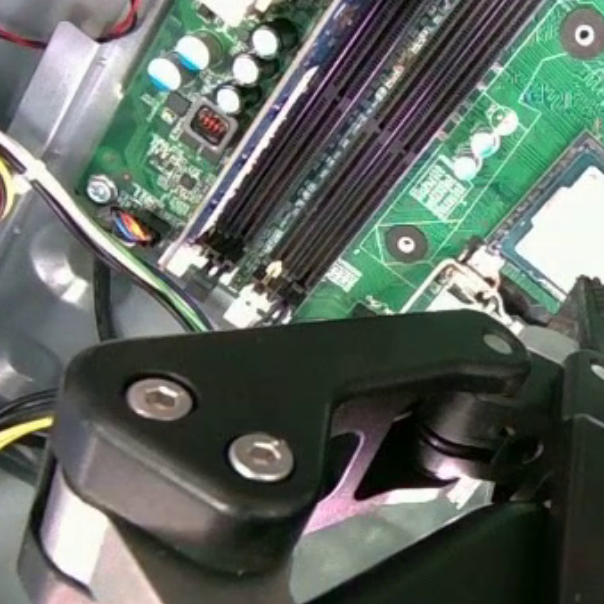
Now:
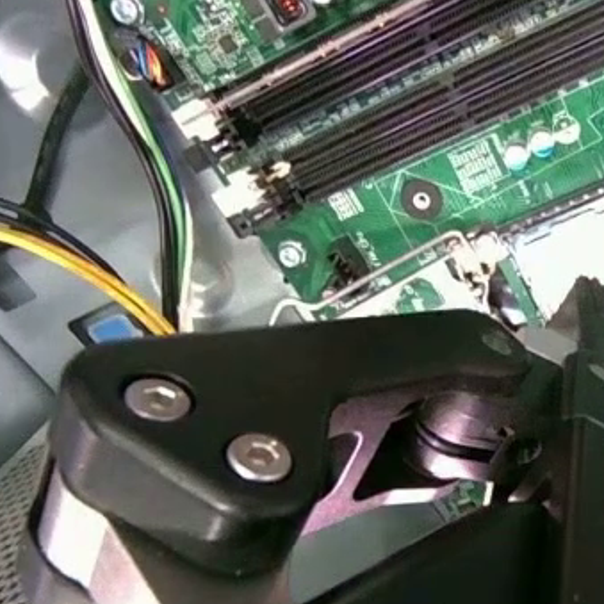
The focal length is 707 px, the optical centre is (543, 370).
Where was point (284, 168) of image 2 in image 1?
[276, 267]
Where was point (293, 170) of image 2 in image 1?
[284, 265]
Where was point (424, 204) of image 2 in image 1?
[411, 246]
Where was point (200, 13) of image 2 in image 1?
[156, 166]
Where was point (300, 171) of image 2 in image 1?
[290, 264]
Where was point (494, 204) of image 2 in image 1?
[472, 219]
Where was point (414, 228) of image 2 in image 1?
[412, 272]
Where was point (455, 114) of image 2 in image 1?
[393, 154]
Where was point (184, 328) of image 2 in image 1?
hidden
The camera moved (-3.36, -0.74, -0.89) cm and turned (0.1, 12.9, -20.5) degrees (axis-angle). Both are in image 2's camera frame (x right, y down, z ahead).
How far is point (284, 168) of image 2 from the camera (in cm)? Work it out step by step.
In image 1: (276, 267)
Lens distortion: small
With the camera's turn undone = (276, 267) rotated by (-0.1, -12.9, 20.5) degrees = (140, 130)
Parallax in x = 140 - 284 = -144 px
Pixels from centre = 140 - 543 = -403 px
Depth = (focal length × move right - pixels from centre × move ahead) / parallax = (707 × (-3.36) - (-403) × (-0.89)) / (-144) = (-2375.52 - 358.67) / (-144) = -2734.19 / (-144) = 19.0 cm
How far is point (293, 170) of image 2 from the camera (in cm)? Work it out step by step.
In image 1: (284, 265)
Lens distortion: small
With the camera's turn undone = (284, 265) rotated by (-0.1, -12.9, 20.5) degrees = (150, 131)
Parallax in x = 150 - 293 = -143 px
Pixels from centre = 150 - 543 = -393 px
Depth = (focal length × move right - pixels from centre × move ahead) / parallax = (707 × (-3.36) - (-393) × (-0.89)) / (-143) = (-2375.52 - 349.77) / (-143) = -2725.29 / (-143) = 19.1 cm
